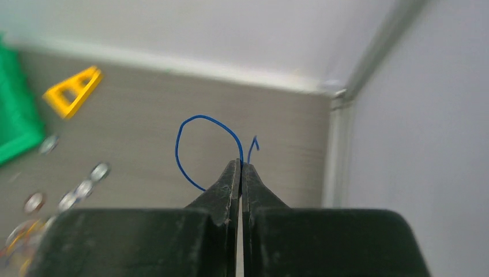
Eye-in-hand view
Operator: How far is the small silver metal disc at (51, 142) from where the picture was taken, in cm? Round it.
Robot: 58
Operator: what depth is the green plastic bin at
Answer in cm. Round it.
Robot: 55
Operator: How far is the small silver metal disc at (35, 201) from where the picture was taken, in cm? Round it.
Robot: 53
